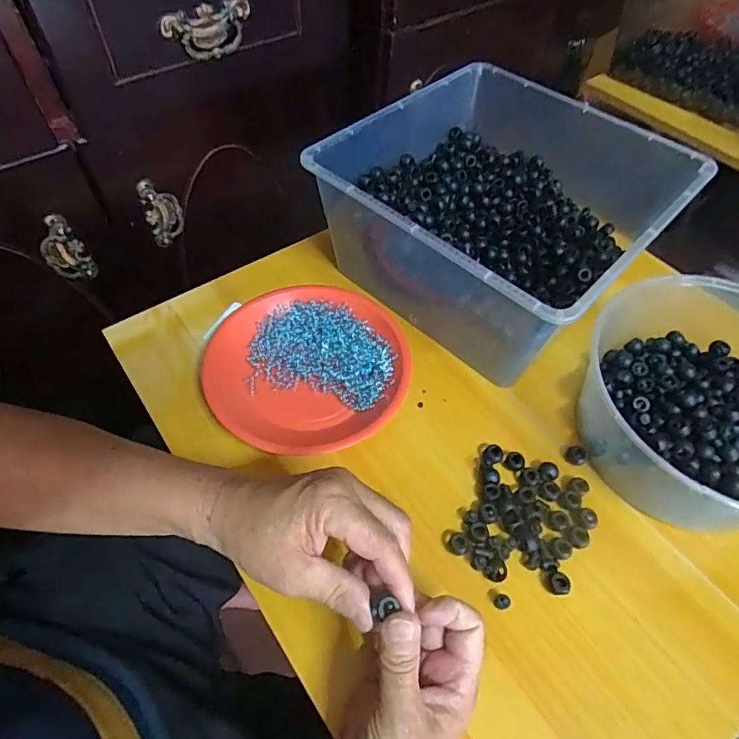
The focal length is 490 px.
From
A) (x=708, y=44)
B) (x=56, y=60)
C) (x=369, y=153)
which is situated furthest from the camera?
(x=708, y=44)

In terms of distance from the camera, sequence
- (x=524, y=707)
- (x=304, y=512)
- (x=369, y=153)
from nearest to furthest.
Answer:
(x=304, y=512) → (x=524, y=707) → (x=369, y=153)

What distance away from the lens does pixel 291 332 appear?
1.663 ft

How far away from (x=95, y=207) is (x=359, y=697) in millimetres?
529

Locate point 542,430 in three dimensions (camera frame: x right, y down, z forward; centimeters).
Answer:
(16.6, 5.8, 47.3)

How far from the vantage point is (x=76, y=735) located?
11.21 inches

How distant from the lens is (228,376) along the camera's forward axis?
1.578 feet

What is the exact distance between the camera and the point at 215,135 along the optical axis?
56.4 centimetres

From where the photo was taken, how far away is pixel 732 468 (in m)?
0.408

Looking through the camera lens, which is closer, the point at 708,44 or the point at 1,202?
the point at 1,202

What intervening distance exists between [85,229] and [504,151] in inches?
19.95

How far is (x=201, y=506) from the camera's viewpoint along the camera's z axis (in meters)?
0.311

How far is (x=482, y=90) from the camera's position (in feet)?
1.968

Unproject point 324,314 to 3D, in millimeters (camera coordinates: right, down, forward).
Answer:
(-47, -57, 516)

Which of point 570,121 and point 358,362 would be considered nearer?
point 358,362

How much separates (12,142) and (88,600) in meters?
0.396

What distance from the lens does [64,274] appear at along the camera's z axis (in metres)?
0.554

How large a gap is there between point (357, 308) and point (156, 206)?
0.879ft

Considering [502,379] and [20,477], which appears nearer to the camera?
[20,477]

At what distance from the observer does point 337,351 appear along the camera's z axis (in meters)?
0.496

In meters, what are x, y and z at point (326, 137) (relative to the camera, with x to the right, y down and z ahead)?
(-0.043, -0.229, 0.486)

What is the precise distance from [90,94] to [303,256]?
0.255 metres

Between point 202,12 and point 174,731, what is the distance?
59.0 centimetres
